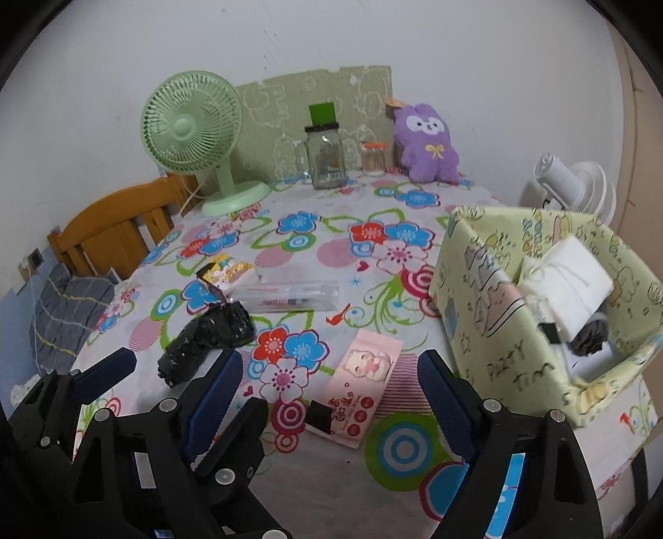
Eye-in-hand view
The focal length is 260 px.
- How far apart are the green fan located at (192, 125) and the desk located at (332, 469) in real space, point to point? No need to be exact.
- 508 mm
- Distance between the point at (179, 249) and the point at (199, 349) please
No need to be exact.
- 289 mm
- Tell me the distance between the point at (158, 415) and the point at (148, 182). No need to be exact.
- 813 mm
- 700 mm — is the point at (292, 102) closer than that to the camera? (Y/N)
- Y
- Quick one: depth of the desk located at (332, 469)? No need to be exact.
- 132 mm
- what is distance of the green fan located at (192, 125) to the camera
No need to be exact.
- 336 mm
